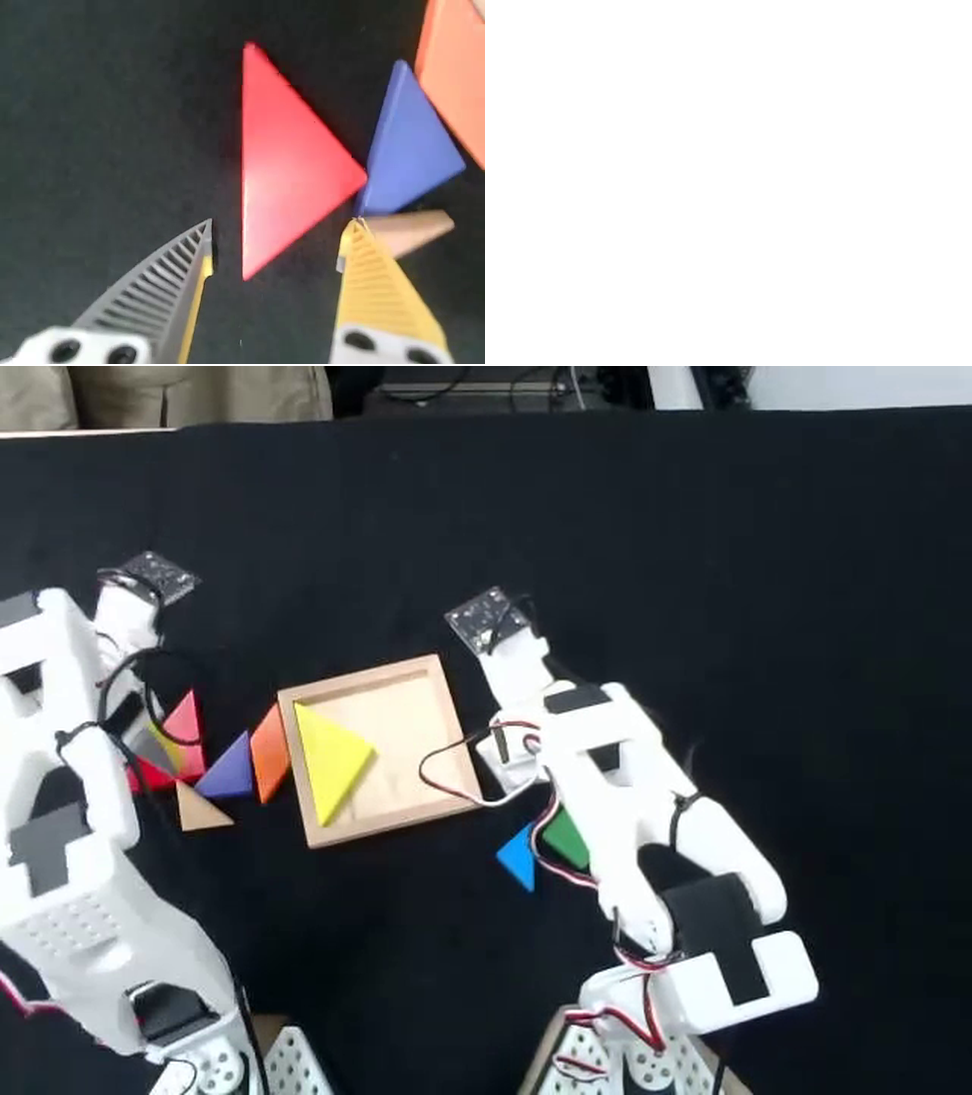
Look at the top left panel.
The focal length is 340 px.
What is the distance between the camera and the red triangle at (288,174) (cm)? Roughly is fine. Answer in JSON. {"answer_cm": 13}
I'd like the distance from the camera to the surface at (147,196). Use cm. Roughly is fine. Answer in JSON. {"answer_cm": 14}
How far away from the viewer does the tan triangle at (409,231) sit (cm)? Roughly is fine. Answer in JSON. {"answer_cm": 13}
Tell me how far into the scene the purple-blue triangle at (409,152) sits, measured from the camera. Use cm. Roughly is fine. Answer in JSON. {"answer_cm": 13}
How much farther away does the surface at (225,268) sit than the surface at (148,117) (cm)? Roughly is fine. Answer in JSON. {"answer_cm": 3}
